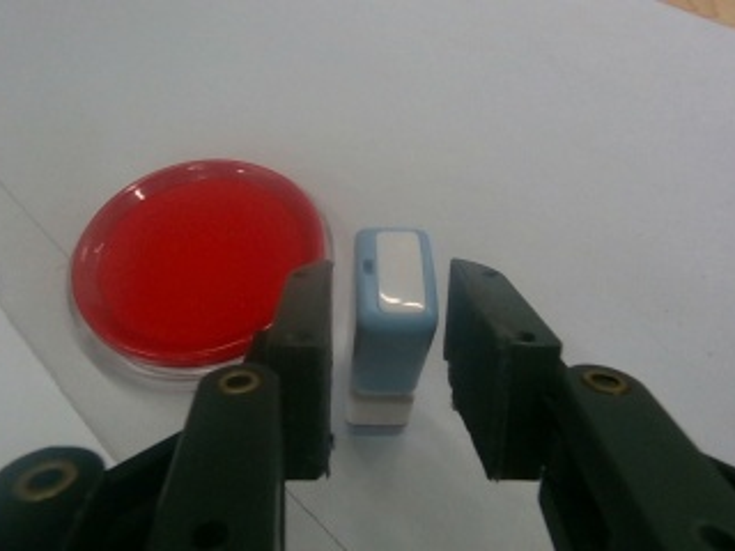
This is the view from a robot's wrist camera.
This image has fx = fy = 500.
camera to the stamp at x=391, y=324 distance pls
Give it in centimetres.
I'd say 7.9 cm.
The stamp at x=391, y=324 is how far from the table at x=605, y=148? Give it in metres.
About 0.164 m, straight-line.
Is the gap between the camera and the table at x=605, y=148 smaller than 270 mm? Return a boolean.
True
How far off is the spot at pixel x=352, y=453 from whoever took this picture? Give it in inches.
Somewhere near 5.2 in.
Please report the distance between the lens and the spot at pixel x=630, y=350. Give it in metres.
0.152 m from the camera.
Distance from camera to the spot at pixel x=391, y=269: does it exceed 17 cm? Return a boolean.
False
